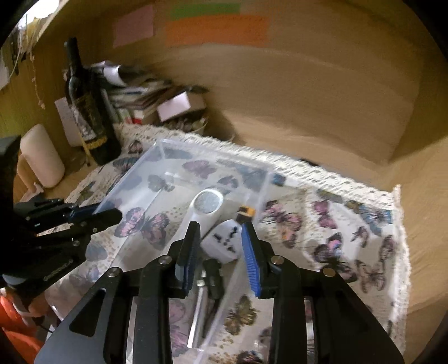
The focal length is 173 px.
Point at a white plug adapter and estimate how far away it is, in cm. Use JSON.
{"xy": [224, 243], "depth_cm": 15.8}
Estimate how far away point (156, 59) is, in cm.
29.1
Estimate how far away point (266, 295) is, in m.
0.062
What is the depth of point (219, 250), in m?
0.159
